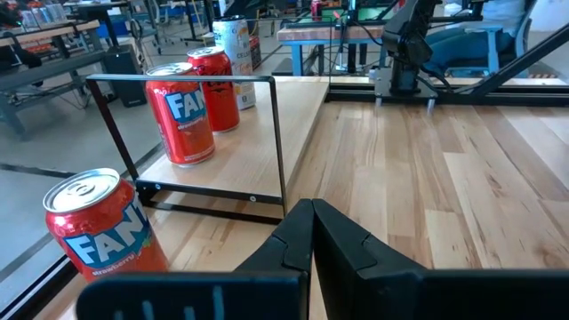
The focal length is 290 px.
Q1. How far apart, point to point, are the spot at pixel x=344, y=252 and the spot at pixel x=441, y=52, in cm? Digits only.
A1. 219.3

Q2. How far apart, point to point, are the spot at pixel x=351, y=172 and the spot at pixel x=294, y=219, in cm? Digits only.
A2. 35.3

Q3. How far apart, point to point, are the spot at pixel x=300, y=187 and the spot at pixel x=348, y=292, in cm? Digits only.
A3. 34.3

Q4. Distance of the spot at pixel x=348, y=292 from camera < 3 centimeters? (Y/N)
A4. N

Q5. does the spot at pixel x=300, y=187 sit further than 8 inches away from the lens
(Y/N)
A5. Y

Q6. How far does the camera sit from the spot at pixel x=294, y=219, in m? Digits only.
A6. 0.086

